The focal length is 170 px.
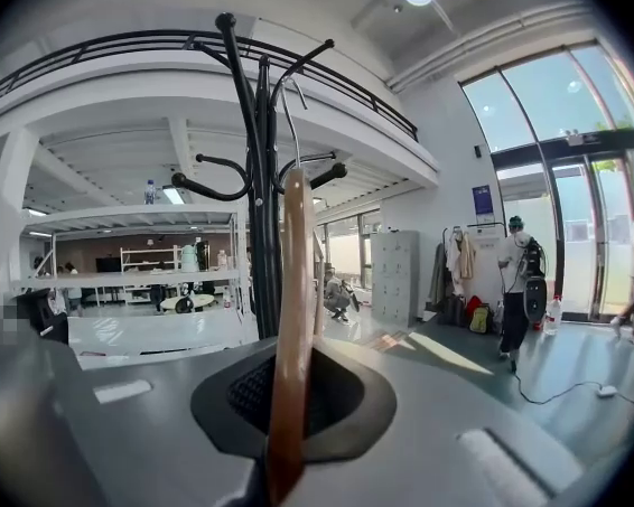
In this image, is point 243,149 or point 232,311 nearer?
point 232,311

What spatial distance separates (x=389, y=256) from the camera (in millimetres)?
3040

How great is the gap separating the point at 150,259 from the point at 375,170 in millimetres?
6449

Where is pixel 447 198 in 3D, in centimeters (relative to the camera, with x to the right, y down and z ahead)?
(228.1, -94.8, 250.0)

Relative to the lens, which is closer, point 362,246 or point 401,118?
point 401,118

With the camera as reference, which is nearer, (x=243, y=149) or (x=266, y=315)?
(x=266, y=315)

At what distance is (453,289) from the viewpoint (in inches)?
90.24

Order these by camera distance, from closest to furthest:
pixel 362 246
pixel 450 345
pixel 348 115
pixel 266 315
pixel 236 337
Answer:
pixel 266 315 → pixel 236 337 → pixel 348 115 → pixel 450 345 → pixel 362 246

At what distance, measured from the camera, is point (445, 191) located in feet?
8.236

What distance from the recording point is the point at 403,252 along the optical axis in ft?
9.267

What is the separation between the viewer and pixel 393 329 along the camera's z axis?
2666 mm

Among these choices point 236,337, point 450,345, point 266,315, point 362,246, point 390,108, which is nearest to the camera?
point 266,315

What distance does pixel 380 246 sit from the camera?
3.165m

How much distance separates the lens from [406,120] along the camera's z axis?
8.082ft

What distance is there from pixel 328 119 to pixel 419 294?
3249 millimetres

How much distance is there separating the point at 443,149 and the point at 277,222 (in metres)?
3.627

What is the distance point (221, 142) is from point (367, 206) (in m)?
3.338

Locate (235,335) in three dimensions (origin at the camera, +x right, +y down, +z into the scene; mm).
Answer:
(-525, 538, 968)

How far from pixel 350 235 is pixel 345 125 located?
3340 millimetres

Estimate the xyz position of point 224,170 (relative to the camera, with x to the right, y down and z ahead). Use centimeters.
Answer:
(-137.7, -126.0, 218.8)

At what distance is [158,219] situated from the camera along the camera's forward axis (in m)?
0.975

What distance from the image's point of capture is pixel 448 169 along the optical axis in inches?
94.07

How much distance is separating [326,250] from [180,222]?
4368 mm
